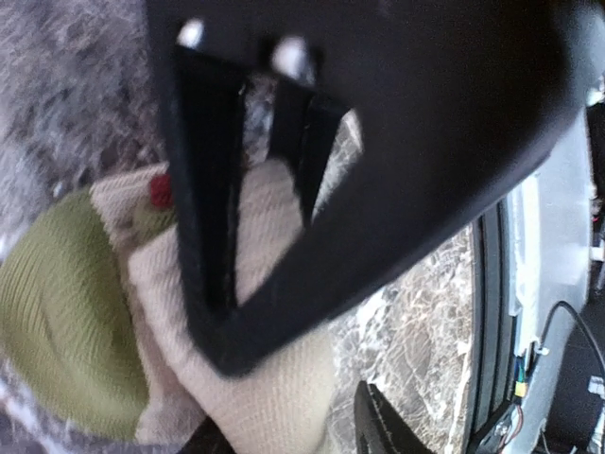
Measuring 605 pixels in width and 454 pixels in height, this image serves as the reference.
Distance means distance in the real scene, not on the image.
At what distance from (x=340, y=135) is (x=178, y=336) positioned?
85mm

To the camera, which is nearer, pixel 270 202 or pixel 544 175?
pixel 270 202

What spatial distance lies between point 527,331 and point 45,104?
34.5 centimetres

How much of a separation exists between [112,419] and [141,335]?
25 millimetres

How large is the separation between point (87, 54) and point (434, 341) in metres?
0.188

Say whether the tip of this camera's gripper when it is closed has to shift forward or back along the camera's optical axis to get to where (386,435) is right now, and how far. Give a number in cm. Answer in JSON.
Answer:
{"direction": "back", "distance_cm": 3.0}

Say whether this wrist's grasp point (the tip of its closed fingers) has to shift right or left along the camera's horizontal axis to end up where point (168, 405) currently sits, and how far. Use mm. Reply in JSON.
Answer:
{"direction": "left", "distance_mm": 35}

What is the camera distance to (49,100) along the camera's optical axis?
0.065m

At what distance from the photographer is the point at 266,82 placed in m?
0.097

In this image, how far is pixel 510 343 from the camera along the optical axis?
0.707 feet

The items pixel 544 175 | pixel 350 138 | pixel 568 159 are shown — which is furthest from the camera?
pixel 568 159

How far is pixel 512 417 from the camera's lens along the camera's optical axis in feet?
0.740

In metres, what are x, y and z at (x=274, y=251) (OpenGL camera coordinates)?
(-0.004, -0.005, -0.065)

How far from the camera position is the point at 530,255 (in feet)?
0.717

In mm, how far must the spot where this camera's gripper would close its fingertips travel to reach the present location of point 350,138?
92

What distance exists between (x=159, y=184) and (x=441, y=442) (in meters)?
0.227

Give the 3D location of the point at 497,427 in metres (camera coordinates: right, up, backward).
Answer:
(0.175, -0.171, -0.206)

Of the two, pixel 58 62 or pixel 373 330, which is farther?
pixel 373 330

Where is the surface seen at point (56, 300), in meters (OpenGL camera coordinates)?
(-0.052, -0.016, -0.057)

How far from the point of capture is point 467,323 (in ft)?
0.556

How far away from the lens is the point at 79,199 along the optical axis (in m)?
0.068

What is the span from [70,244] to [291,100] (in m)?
0.064

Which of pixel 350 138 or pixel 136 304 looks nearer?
pixel 136 304

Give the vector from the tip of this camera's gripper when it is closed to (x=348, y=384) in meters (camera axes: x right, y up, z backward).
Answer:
(0.020, -0.010, -0.029)

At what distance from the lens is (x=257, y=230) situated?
6.5 centimetres

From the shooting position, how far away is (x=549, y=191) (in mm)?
246

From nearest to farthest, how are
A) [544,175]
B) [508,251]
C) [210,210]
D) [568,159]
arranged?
[210,210] → [508,251] → [544,175] → [568,159]
